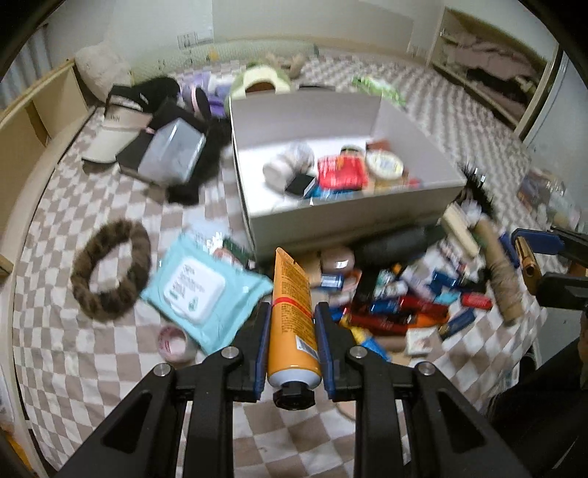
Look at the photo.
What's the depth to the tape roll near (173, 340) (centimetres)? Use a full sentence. The distance from the camera to the tape roll near (173, 340) is 22.2 centimetres.
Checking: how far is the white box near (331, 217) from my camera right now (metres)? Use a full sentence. The white box near (331, 217) sits 0.234 metres from the camera.
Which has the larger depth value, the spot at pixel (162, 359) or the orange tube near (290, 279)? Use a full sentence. Comparing how far the spot at pixel (162, 359) and the orange tube near (290, 279) are from the camera, the farther is the spot at pixel (162, 359).
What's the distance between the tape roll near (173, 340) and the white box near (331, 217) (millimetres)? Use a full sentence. The distance from the tape roll near (173, 340) to the white box near (331, 217) is 227 millimetres.
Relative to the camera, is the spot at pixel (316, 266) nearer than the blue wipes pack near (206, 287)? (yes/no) No
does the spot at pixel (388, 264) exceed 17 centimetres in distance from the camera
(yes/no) Yes
